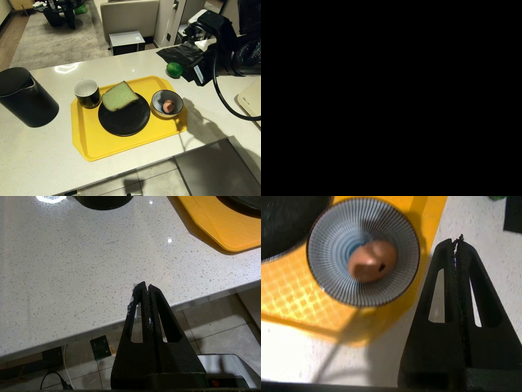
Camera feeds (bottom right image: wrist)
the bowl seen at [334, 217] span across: 0.117 metres
